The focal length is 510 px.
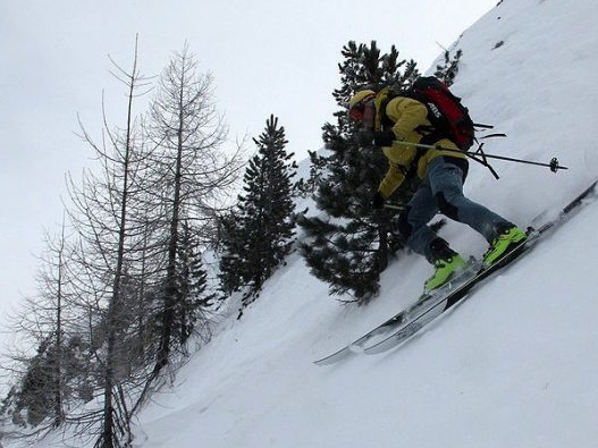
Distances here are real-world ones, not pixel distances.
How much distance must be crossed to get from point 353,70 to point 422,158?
463cm

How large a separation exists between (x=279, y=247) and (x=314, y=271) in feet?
41.6

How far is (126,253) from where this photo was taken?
9.52m

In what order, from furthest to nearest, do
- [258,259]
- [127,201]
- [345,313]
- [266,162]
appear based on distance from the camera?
1. [266,162]
2. [258,259]
3. [127,201]
4. [345,313]

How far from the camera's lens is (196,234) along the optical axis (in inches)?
531

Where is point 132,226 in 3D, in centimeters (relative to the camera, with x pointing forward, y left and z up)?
(1026, 316, -6)

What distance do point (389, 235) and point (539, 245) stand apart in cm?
282

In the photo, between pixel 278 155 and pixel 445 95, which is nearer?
pixel 445 95

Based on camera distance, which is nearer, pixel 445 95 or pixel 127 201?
pixel 445 95

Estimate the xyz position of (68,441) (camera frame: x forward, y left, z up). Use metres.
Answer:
(12.44, 5.33, -5.11)

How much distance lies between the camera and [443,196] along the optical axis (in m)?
4.62

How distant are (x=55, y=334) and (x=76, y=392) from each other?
7.36ft

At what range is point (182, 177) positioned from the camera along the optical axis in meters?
14.0

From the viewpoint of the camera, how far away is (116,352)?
8445 mm

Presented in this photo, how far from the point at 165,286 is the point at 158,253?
0.74 m

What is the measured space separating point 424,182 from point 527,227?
113 centimetres

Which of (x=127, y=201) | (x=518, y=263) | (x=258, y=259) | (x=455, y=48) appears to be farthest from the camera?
(x=258, y=259)

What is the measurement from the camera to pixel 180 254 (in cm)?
1458

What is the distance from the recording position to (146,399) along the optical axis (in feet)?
35.4

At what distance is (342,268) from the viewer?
21.4ft

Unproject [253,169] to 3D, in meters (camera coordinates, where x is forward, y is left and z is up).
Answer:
(23.71, 1.99, 2.46)

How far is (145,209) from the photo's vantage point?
1115 centimetres

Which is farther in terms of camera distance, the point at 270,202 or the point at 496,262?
the point at 270,202
